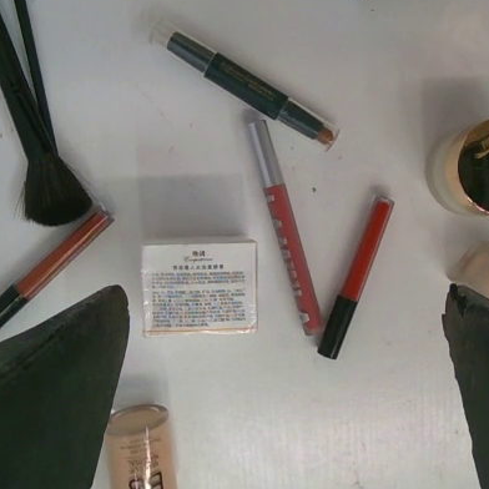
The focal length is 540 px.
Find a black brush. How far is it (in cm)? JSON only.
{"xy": [58, 202], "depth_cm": 29.6}
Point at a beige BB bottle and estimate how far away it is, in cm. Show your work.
Pixel: (139, 449)
Edge pixels: (112, 472), (173, 464)
Apparent size = sqrt((173 - 112)^2 + (472 - 464)^2) = 62 px
Real size ≈ 3.3 cm
Distance = focal length * real size / apparent size = 540 * 3.3 / 62 = 28.7 cm
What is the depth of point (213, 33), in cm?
32.0
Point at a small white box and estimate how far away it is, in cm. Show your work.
Pixel: (197, 275)
Edge pixels: (142, 289), (256, 286)
Apparent size = sqrt((256 - 142)^2 + (289 - 286)^2) = 114 px
Real size ≈ 5.7 cm
Distance = focal length * real size / apparent size = 540 * 5.7 / 114 = 27.0 cm
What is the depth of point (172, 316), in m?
0.269
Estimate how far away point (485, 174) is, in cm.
30.1
